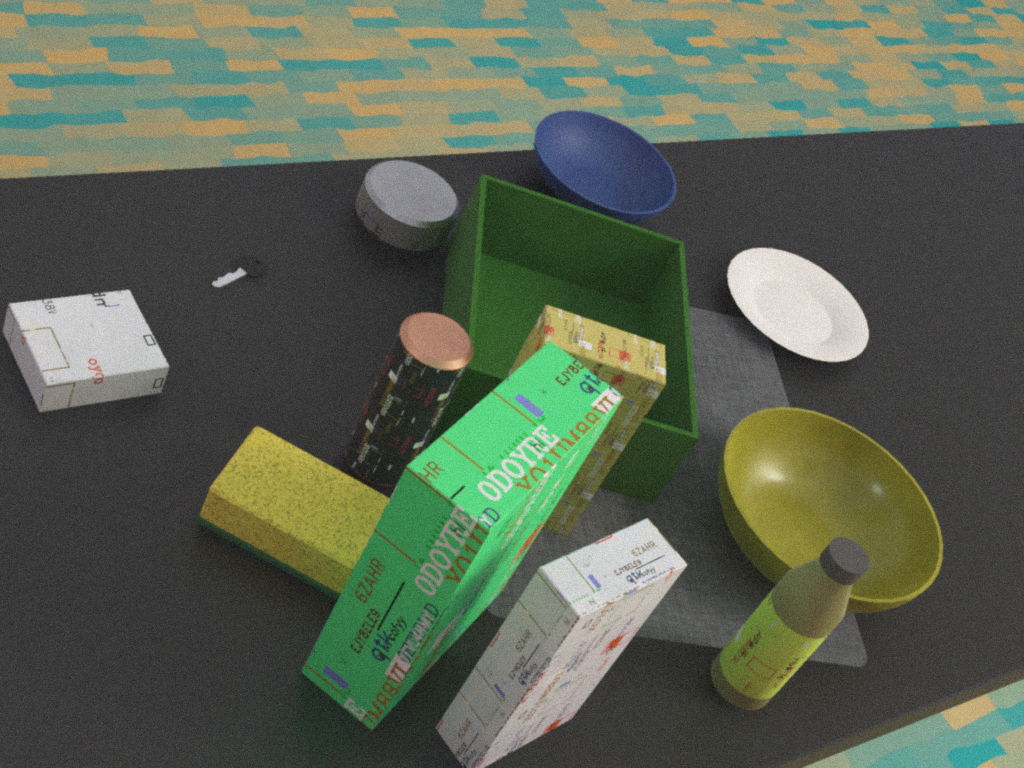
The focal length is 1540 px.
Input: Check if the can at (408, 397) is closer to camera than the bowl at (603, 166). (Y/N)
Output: Y
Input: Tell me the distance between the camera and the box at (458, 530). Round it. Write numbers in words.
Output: thirty-three inches
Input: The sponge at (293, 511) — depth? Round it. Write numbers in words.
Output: forty inches
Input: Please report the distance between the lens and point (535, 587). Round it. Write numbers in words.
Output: thirty-five inches
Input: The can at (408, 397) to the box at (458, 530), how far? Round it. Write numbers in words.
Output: nine inches
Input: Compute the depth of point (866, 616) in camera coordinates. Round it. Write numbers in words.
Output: forty-eight inches
